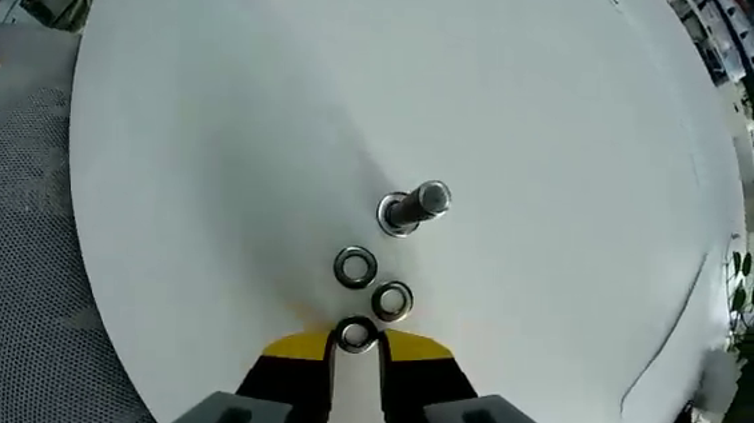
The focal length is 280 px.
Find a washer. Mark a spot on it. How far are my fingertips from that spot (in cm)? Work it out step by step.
Where the fingertips would meet: pixel (371, 323), depth ≈ 12.8 cm
Washer: pixel (360, 280), depth ≈ 12.4 cm
Ahead = object depth - fingertip depth = 12.4 - 12.8 = -0.4 cm
Right of the fingertips ≈ -0.5 cm
Down from the fingertips ≈ -2.3 cm
Distance = √(ahead² + right² + down²) = √((-0.4)² + (-0.5)² + (-2.3)²) = 2.4 cm
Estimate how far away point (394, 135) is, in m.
0.132
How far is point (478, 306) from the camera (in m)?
0.123
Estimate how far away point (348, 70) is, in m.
0.136
